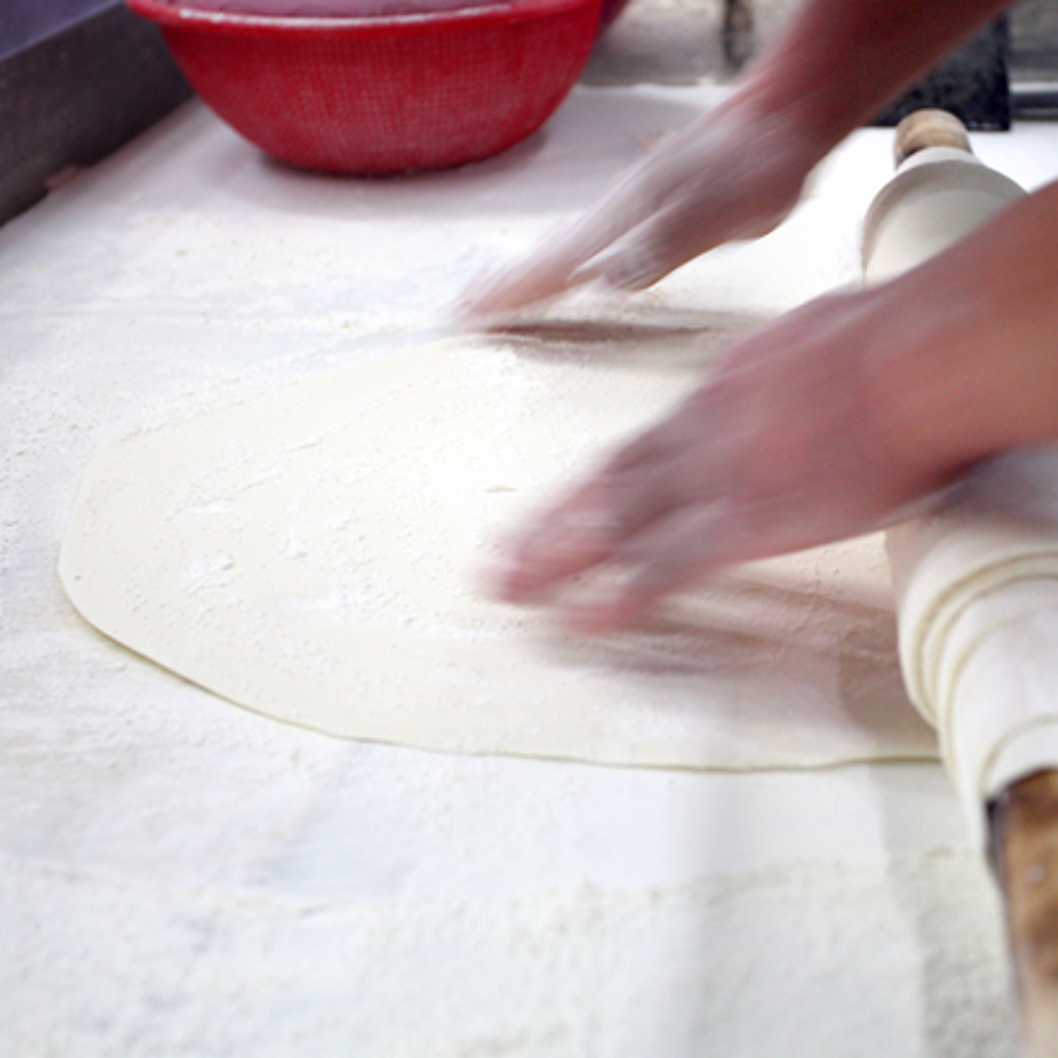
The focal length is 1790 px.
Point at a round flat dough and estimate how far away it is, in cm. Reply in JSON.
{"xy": [401, 535], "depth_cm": 76.2}
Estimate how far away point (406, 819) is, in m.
0.625
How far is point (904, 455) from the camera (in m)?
0.595
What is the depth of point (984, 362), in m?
0.554
